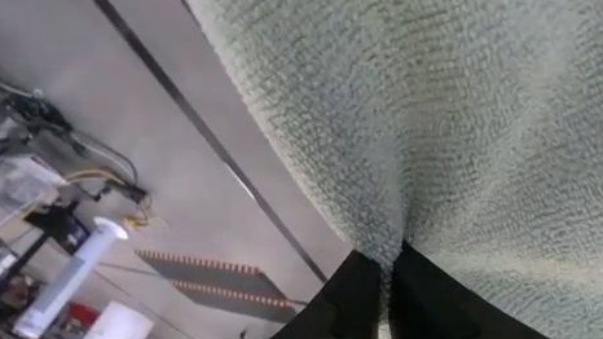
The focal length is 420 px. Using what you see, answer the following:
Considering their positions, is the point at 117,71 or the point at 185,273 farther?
the point at 185,273

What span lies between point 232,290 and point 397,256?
3.514 meters

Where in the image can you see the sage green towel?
(404, 227)

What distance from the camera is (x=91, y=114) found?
7.160ft

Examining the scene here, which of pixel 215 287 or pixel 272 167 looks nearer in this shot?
pixel 272 167

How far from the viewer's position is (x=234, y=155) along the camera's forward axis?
6.437 feet

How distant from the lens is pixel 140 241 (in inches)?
133.83

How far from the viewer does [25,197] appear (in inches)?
108.65

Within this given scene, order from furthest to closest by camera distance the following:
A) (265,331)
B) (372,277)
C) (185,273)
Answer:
(265,331), (185,273), (372,277)

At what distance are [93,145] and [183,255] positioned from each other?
119.9cm

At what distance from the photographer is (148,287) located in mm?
4222

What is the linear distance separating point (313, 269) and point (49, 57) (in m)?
1.729

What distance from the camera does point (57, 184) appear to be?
106.64 inches

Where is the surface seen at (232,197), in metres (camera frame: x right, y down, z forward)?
(-0.361, 0.149, 2.259)

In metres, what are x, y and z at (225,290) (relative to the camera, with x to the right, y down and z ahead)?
(-0.618, 1.002, 3.491)

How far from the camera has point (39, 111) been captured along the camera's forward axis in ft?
7.564

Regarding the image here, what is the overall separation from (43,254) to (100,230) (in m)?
0.427

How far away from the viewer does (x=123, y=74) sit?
1.815m
